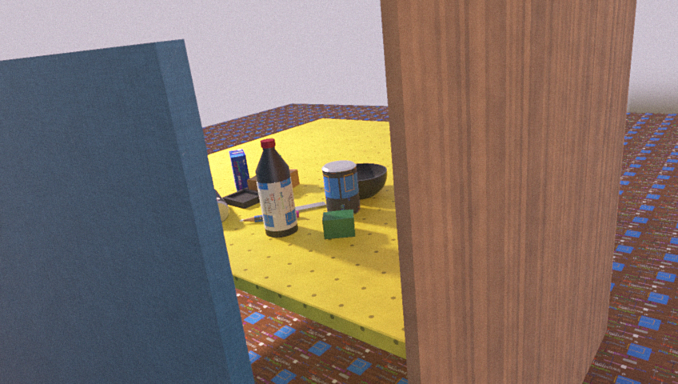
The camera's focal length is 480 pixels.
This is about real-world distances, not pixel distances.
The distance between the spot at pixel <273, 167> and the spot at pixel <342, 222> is 171mm.
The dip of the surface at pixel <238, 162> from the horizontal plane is 90 degrees.
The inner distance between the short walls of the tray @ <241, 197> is 70mm.
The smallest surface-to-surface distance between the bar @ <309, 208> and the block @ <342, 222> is 129mm.
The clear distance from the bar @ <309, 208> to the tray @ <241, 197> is 104mm.
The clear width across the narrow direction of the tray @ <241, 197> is 56mm.
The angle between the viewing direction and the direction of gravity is 71 degrees.
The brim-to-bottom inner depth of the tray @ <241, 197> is 8mm.
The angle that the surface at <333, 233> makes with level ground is 90 degrees.
